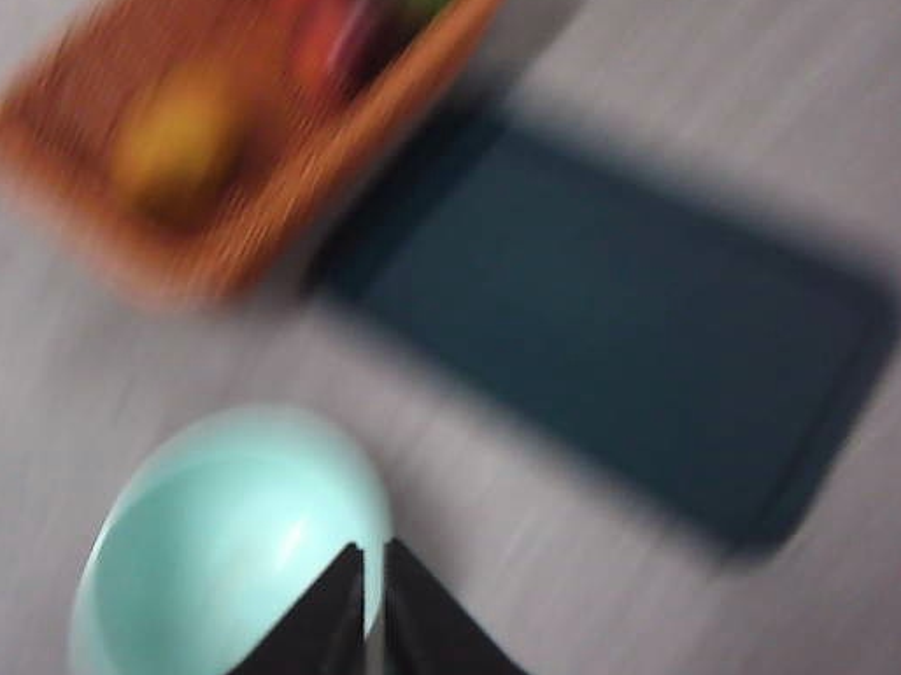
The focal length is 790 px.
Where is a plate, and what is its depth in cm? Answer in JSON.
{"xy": [619, 328], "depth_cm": 39.0}
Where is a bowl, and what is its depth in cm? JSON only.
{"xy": [223, 556], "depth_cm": 36.6}
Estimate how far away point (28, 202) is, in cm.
49.4
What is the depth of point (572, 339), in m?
0.39
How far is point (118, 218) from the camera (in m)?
0.46
